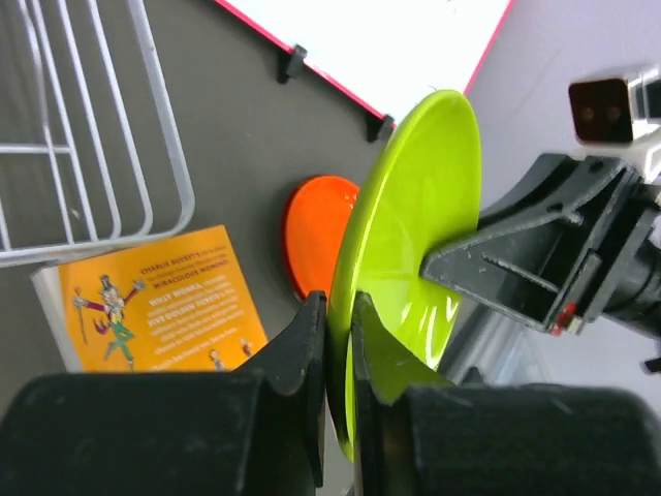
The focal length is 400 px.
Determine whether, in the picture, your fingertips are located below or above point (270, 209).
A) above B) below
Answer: B
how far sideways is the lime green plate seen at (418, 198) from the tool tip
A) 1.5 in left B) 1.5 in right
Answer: B
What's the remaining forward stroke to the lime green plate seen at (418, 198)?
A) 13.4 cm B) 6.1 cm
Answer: B
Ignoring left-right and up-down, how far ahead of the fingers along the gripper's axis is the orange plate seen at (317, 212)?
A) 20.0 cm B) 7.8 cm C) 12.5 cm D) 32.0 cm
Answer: A
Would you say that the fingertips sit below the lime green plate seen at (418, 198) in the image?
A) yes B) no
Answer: A
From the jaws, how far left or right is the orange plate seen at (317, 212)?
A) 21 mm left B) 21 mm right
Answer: A
